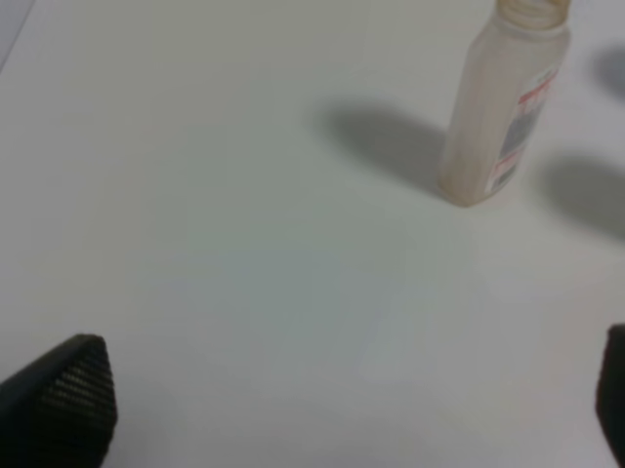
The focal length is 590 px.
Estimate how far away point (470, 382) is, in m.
0.330
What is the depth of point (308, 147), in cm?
45.1
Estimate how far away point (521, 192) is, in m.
0.424
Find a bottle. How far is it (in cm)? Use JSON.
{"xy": [502, 103], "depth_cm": 34.1}
